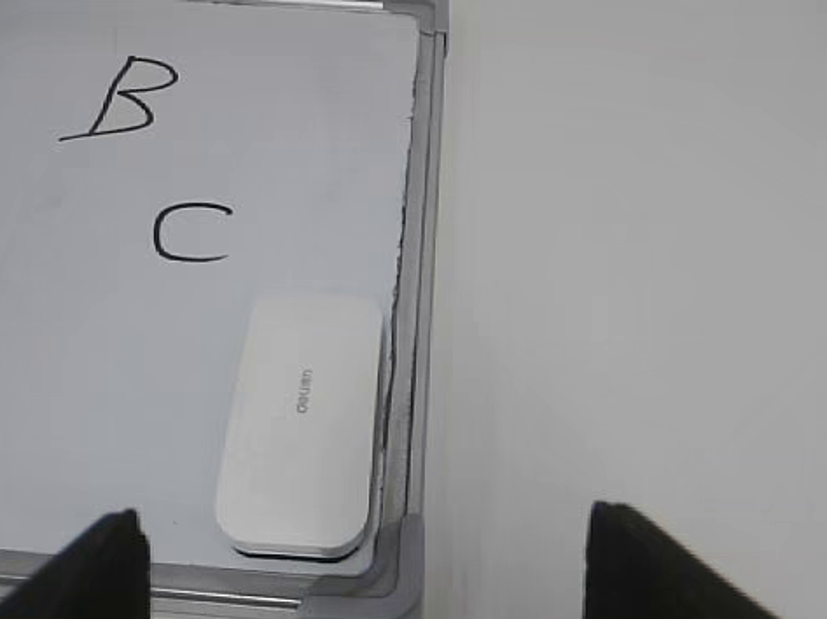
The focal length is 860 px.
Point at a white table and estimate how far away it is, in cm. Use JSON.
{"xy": [649, 315], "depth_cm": 43.6}
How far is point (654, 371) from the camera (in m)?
0.415
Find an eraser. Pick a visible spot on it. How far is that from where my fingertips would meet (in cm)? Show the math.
Where the fingertips would meet: at (364, 567), depth ≈ 12.1 cm
Eraser: at (301, 425), depth ≈ 36.1 cm
Forward = object depth − fingertip depth = 36.1 − 12.1 = 24.0 cm
Right of the fingertips ≈ -2.9 cm
Down from the fingertips ≈ -0.9 cm
Distance = √(forward² + right² + down²) = √(24.0² + (-2.9)² + (-0.9)²) = 24.2 cm
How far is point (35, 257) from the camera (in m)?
0.445
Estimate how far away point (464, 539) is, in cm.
36.1
